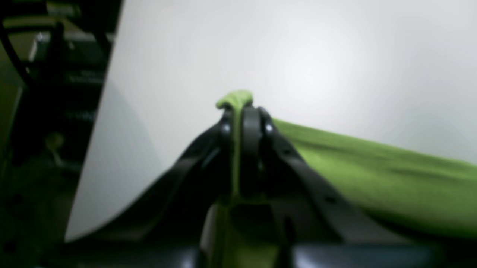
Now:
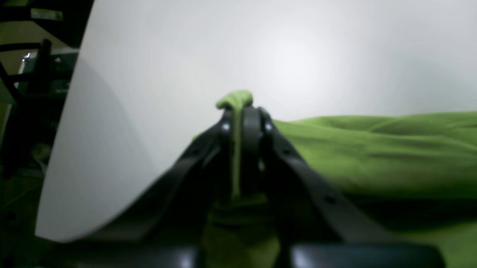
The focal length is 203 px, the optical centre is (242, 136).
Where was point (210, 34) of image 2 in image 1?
[239, 74]
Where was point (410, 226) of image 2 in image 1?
out of view
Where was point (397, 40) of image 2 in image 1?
[431, 107]
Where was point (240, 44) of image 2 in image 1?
[270, 90]
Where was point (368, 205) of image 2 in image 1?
out of view
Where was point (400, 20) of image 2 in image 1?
[436, 85]
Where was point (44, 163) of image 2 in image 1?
[59, 154]
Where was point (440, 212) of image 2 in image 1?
out of view
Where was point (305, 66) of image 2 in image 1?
[334, 123]
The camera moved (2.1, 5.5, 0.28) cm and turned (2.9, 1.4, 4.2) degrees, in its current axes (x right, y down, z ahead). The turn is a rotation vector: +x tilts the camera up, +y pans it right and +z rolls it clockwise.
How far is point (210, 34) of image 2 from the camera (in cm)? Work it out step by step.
Match in image 1: (239, 74)
Lens distortion: small
With the camera's turn undone = (239, 74) rotated by (-2.9, -1.4, -4.2) degrees = (230, 86)
Shift in y = 86 - 34 = 52 px
Pixels from centre = 86 - 136 = -50 px
Depth = (focal length × move down - pixels from centre × move ahead) / shift = (203 × 5.5 - (-50) × 0.28) / 52 = (1116.5 - (-14)) / 52 = 1130.5 / 52 = 21.7 cm
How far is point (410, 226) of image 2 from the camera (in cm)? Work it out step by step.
Match in image 1: out of view, so can't triangulate
Depth by eye ≈ 13.4 cm
